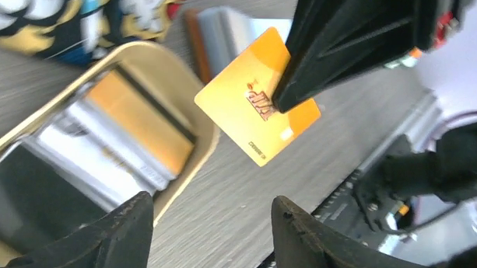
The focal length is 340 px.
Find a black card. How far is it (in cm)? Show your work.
Position in the image: (27, 207)
Edges: (3, 241), (59, 175)
Size in pixels = √((59 − 3)² + (241 − 175)²) = 87 px
True size ≈ 4.9 cm
Distance = focal length × true size / size in pixels = 340 × 4.9 / 87 = 19.1 cm
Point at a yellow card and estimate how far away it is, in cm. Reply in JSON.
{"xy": [233, 100], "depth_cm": 17.6}
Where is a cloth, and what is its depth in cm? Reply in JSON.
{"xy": [61, 15], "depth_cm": 21.9}
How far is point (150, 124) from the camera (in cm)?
25.1
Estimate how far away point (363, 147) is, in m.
0.484
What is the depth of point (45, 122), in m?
0.210
